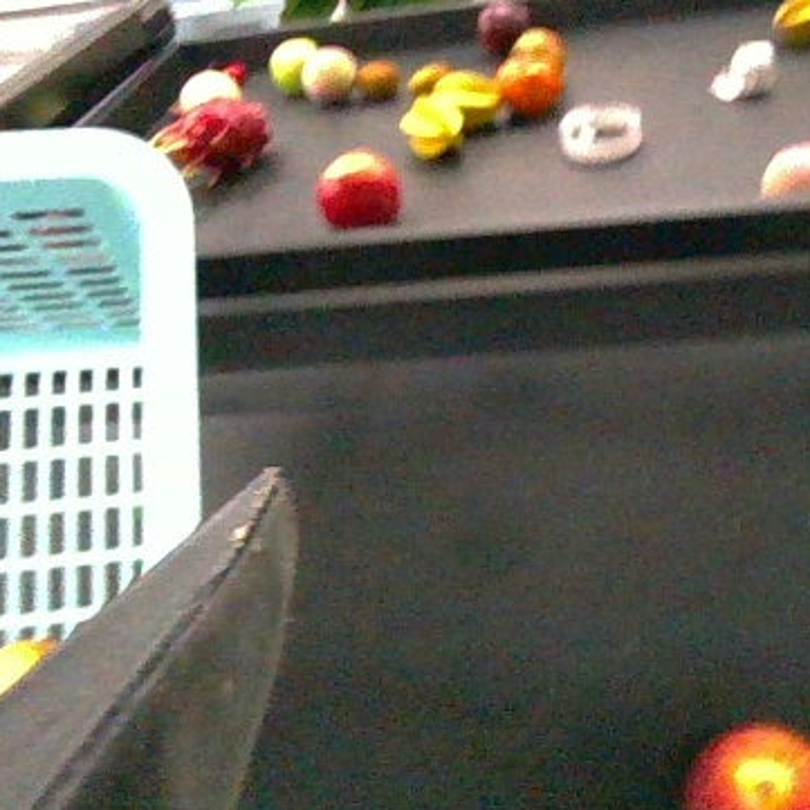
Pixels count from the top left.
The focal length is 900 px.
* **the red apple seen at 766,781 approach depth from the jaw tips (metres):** 0.171
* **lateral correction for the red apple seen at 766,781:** right
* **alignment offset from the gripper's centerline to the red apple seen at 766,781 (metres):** 0.110 to the right, 0.340 down
